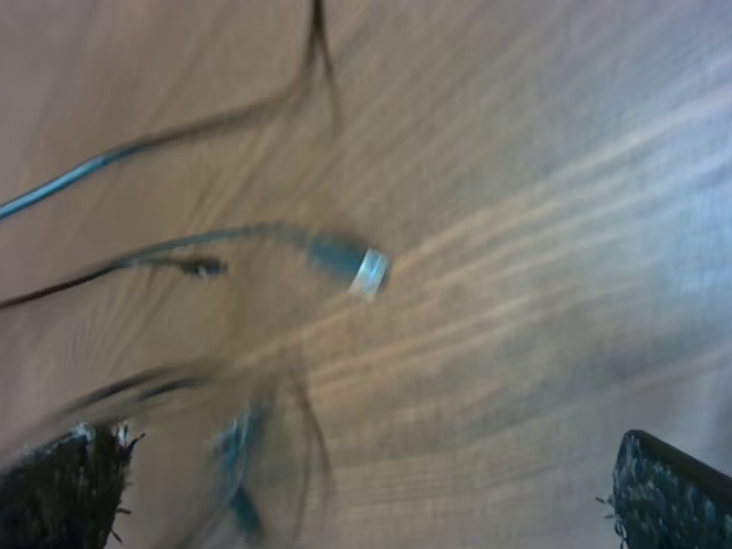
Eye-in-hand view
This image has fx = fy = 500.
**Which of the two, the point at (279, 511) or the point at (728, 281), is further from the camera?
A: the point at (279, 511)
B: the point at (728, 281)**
A

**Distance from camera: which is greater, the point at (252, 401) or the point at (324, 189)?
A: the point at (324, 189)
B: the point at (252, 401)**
B

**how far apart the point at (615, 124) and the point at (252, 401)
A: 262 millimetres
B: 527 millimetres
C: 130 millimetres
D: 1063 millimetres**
A

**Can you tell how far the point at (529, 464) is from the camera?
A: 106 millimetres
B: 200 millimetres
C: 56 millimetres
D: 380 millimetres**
B

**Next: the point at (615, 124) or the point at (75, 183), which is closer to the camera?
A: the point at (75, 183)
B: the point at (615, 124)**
B

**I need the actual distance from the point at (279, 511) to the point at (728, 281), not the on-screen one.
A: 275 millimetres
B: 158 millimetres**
A

